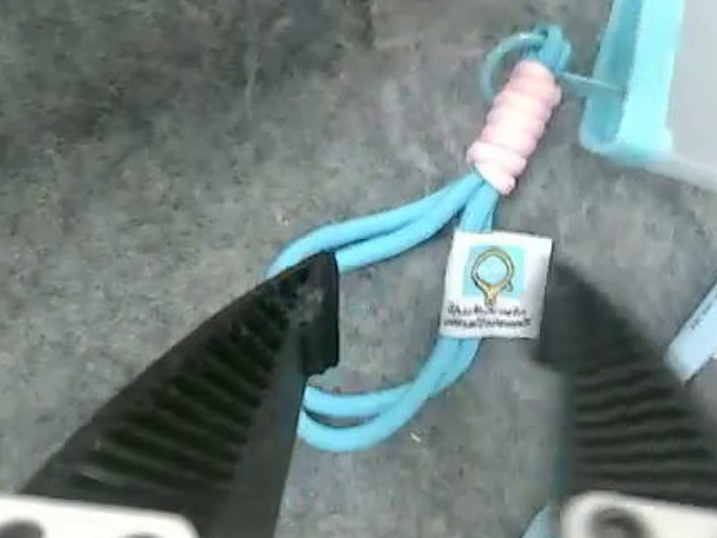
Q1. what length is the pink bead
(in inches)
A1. about 1.4 inches

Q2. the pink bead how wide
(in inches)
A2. about 0.6 inches

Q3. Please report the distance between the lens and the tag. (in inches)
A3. about 8.2 inches

